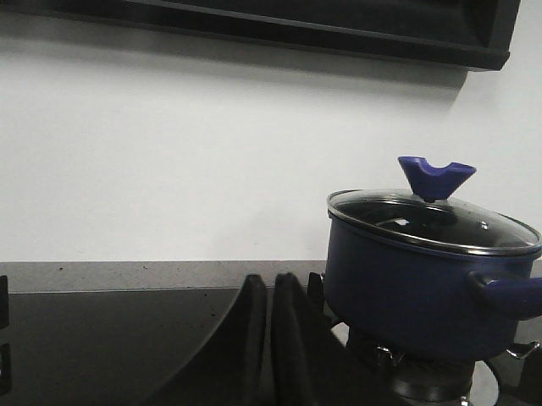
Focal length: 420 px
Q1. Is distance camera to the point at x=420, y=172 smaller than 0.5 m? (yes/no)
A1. yes

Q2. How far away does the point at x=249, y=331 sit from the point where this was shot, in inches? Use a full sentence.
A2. The z-distance from the camera to the point at x=249, y=331 is 3.2 in.

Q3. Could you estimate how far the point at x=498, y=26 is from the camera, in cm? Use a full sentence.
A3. The point at x=498, y=26 is at a depth of 55.1 cm.

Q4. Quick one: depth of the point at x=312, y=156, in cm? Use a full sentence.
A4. The point at x=312, y=156 lies at roughly 59.7 cm from the camera.

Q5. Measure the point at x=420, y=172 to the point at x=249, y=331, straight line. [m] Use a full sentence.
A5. The distance from the point at x=420, y=172 to the point at x=249, y=331 is 0.288 m.

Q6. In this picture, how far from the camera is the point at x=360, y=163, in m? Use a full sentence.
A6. Looking through the camera, the point at x=360, y=163 is about 0.616 m away.

